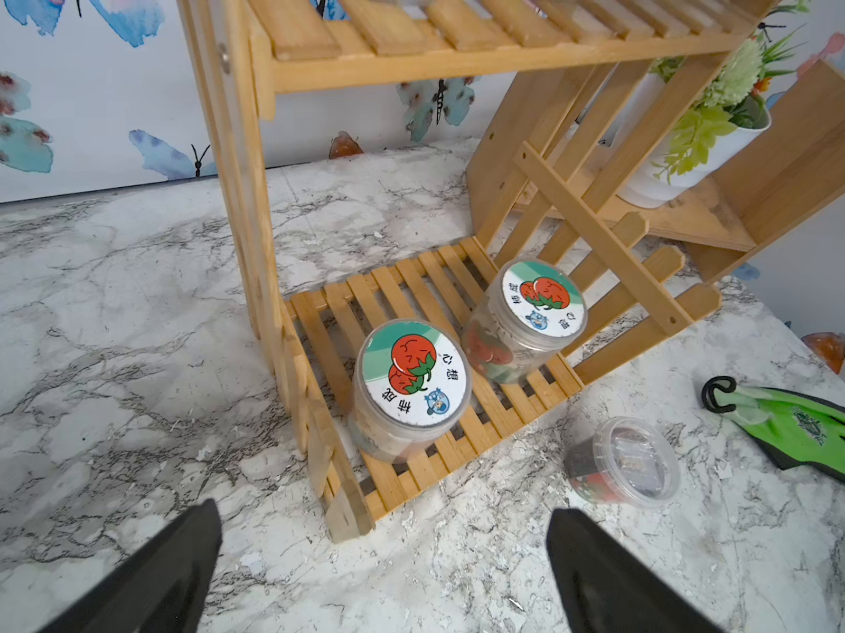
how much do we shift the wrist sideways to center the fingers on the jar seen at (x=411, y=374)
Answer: Probably 0.8 in right.
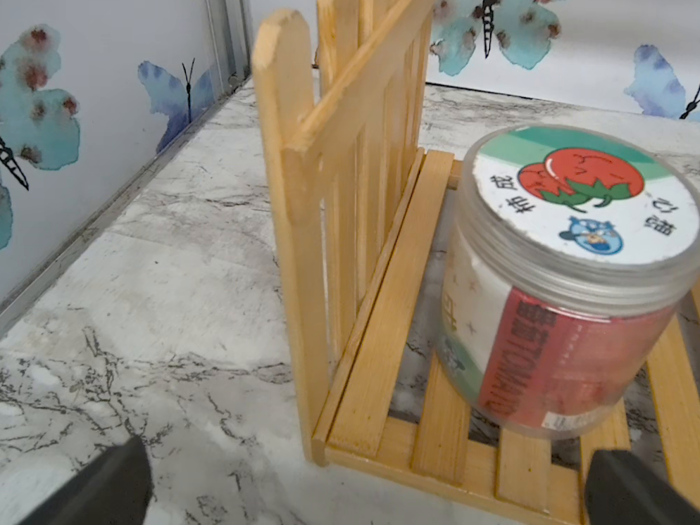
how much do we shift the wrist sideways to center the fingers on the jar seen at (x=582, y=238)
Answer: Probably 2.6 in right.
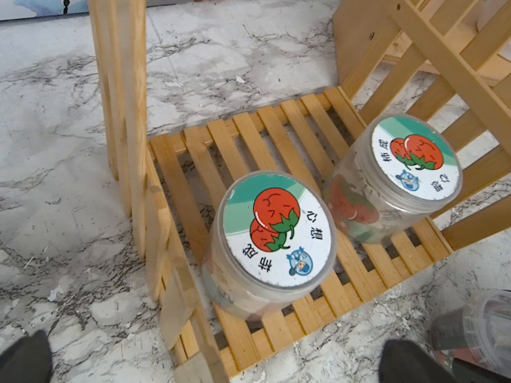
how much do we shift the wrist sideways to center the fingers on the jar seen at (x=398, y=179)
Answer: Probably 5.6 in right.
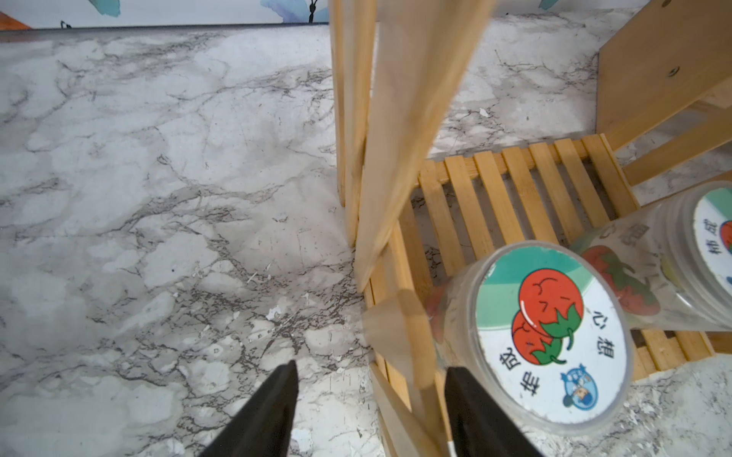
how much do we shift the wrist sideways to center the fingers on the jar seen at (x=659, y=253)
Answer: Probably 7.0 in right.
